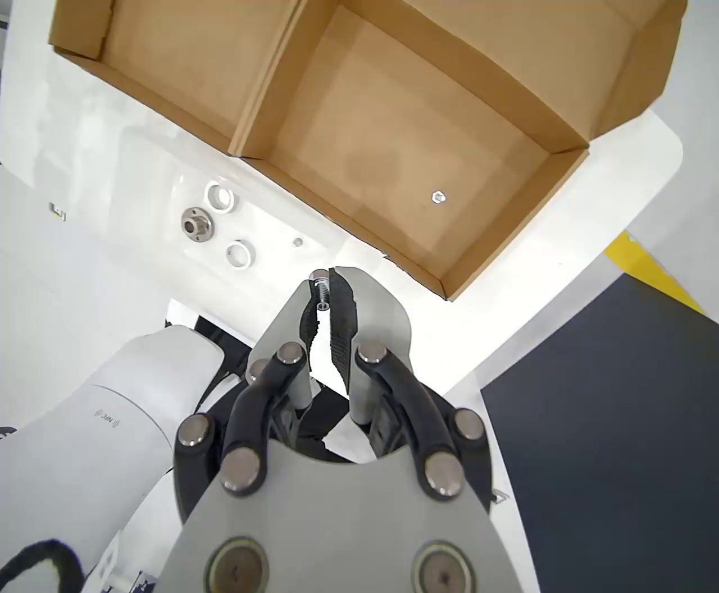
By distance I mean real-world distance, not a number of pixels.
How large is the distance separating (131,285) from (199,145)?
158.9 centimetres

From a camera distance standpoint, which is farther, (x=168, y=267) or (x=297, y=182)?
(x=168, y=267)

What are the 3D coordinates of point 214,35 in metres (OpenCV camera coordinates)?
(-0.161, -0.327, 0.330)

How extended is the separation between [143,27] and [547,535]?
1.35 meters

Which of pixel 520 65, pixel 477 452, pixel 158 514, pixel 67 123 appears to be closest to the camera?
pixel 477 452

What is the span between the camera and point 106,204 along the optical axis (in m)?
0.48

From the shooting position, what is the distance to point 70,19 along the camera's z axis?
0.31 m

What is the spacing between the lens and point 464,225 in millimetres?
350

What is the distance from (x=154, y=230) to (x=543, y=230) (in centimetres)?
60.4

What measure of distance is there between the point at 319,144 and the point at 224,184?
0.16 metres

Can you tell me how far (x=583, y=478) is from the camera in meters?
0.65

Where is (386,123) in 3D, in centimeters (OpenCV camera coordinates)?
(5.7, -20.5, 32.9)

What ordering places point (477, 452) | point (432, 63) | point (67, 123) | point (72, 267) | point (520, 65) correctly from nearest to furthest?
1. point (477, 452)
2. point (520, 65)
3. point (432, 63)
4. point (67, 123)
5. point (72, 267)

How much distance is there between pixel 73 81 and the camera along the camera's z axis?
1.299 ft

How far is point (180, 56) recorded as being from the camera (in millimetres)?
348

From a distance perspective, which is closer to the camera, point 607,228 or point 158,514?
point 607,228

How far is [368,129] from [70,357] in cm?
291.3

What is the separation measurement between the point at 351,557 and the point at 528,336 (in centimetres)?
130.0

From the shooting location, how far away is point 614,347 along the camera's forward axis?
78.2 cm

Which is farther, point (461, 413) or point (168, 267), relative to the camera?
point (168, 267)

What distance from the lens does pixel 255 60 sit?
33.2 cm

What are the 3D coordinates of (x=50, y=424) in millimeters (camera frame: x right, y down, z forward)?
(-421, 200, 369)

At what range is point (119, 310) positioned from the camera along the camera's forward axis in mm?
1704
